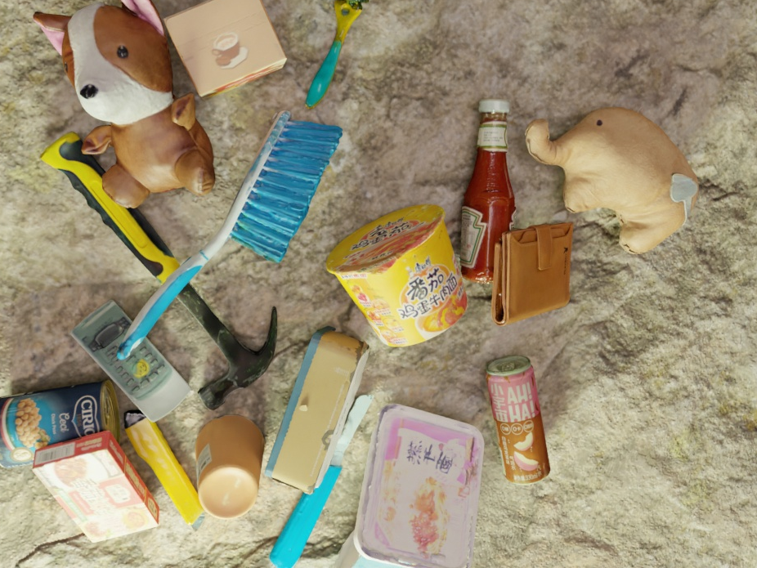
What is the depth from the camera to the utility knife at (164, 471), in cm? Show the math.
Edges: (128, 410), (198, 527)
True size parallel to the image plane ~ 15.3 cm
Apparent size = sqrt((198 - 128)**2 + (527 - 410)**2) = 136 px
Focal length ~ 750 px
Depth = focal length * true size / apparent size = 750 * 15.3 / 136 = 84.4 cm
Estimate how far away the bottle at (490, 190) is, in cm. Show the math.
Edges: (505, 100), (474, 282)
True size parallel to the image plane ~ 20.9 cm
Apparent size = sqrt((505 - 474)**2 + (282 - 100)**2) = 185 px
Depth = focal length * true size / apparent size = 750 * 20.9 / 185 = 84.7 cm
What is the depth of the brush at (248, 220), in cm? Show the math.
Edges: (289, 115), (118, 360)
True size parallel to the image plane ~ 31.1 cm
Apparent size = sqrt((289 - 118)**2 + (360 - 115)**2) = 299 px
Depth = focal length * true size / apparent size = 750 * 31.1 / 299 = 78.0 cm
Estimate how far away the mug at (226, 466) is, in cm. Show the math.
Edges: (233, 414), (221, 518)
True size parallel to the image plane ~ 11.2 cm
Apparent size = sqrt((233 - 221)**2 + (518 - 414)**2) = 105 px
Depth = focal length * true size / apparent size = 750 * 11.2 / 105 = 80.0 cm
